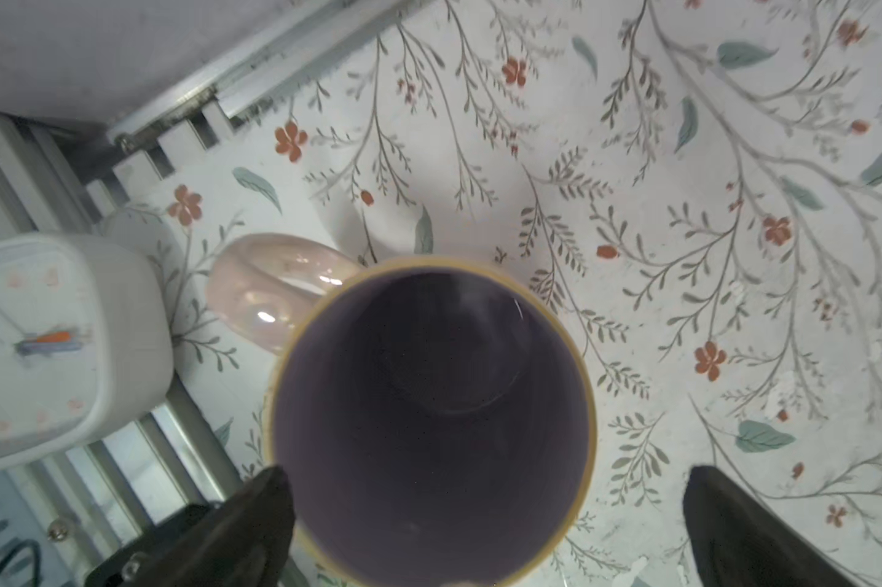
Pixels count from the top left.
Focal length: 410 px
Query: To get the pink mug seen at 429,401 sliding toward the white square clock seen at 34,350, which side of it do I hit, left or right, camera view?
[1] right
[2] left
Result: 1
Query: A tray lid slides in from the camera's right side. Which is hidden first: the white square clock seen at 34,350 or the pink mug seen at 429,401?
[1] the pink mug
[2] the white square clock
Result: 1
